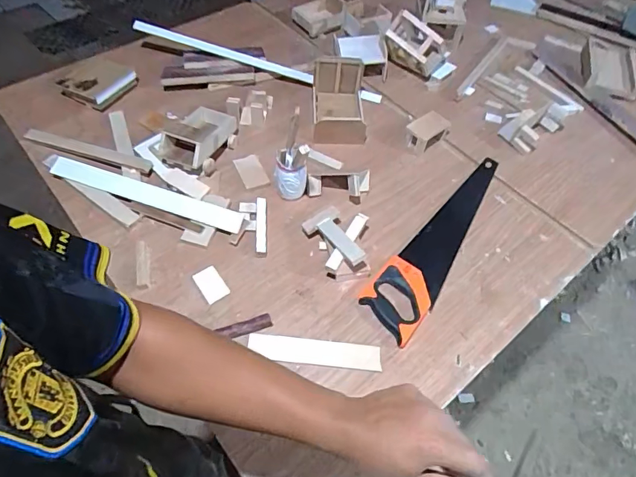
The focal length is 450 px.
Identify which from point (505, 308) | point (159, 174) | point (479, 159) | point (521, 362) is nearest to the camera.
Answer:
point (505, 308)

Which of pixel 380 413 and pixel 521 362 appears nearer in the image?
pixel 380 413

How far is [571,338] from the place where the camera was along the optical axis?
160.4 centimetres

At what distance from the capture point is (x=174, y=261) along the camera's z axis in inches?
33.69

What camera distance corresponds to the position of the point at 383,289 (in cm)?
84.3

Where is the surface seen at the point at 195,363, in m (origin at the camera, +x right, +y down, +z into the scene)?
(-0.112, 0.114, 0.411)

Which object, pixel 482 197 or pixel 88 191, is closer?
pixel 88 191

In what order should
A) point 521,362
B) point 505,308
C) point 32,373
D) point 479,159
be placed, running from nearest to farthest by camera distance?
point 32,373 → point 505,308 → point 479,159 → point 521,362

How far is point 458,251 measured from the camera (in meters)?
0.902

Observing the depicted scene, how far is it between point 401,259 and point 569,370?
1.039 metres

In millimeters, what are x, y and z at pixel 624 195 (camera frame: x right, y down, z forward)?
(665, -92, 976)

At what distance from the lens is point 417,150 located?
3.477 feet

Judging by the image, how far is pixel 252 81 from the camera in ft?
3.596

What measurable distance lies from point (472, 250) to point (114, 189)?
729 mm

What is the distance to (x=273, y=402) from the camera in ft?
1.361

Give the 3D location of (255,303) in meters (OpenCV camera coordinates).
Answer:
(-0.112, 0.117, 0.814)

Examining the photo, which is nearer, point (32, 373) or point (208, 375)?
point (32, 373)

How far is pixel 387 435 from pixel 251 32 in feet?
4.241

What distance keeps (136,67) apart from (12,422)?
1.064 meters

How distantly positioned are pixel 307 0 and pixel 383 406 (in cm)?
124.2

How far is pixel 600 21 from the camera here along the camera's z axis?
1425mm

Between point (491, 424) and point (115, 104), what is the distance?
4.586ft

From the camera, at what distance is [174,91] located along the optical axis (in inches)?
42.49
